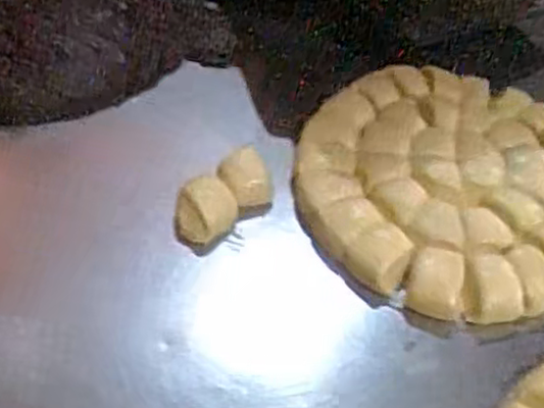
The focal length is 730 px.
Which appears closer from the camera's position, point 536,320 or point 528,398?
point 528,398

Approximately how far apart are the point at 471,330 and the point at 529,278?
0.072m

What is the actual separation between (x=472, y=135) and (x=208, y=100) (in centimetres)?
28.0

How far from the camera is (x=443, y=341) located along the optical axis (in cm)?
60.9

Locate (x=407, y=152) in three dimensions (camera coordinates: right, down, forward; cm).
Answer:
(13.5, -5.1, 72.0)

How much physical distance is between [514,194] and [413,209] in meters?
0.109

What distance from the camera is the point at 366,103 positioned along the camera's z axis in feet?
2.470

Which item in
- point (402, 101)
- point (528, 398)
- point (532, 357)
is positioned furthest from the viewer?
point (402, 101)

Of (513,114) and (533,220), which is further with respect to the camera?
(513,114)

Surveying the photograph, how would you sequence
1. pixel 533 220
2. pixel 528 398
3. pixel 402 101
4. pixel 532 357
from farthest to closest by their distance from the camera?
pixel 402 101, pixel 533 220, pixel 532 357, pixel 528 398

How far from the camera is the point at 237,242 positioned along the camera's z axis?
2.187 feet

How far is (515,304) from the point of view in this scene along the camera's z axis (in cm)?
62.1

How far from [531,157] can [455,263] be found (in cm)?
17.2

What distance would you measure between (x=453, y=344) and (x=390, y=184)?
0.159m

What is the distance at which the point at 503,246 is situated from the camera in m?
0.646

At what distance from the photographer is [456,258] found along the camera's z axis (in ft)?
2.097

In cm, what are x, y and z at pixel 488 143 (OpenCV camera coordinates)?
(22.2, -6.2, 74.2)

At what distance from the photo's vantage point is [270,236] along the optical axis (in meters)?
0.679

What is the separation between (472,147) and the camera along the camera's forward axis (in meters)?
0.732

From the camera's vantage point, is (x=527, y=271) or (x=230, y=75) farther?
(x=230, y=75)

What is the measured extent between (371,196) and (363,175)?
0.085 ft

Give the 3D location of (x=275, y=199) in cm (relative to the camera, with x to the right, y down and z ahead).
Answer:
(0.3, -0.4, 70.0)

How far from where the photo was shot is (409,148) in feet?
2.376
